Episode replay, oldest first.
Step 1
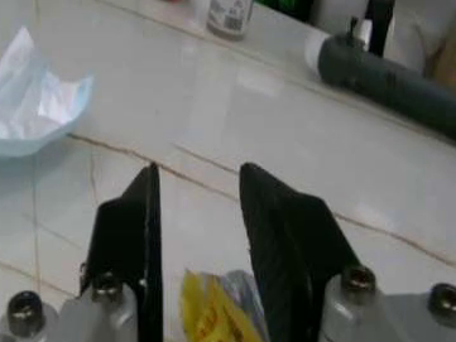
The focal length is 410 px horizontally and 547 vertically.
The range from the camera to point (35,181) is 26 centimetres.
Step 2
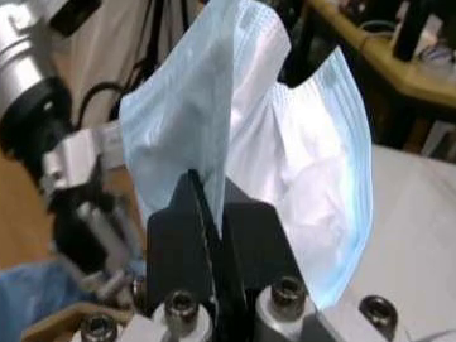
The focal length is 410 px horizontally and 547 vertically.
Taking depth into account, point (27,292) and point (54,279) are 2 centimetres apart.
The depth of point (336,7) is 207 centimetres.
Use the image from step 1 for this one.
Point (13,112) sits 26 centimetres from the camera.
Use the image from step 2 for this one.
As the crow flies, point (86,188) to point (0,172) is 172 centimetres.
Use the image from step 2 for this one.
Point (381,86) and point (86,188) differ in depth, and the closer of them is point (86,188).
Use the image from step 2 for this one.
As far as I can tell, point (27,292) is 28 centimetres from the camera.
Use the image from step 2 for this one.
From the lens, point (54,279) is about 29 centimetres away.
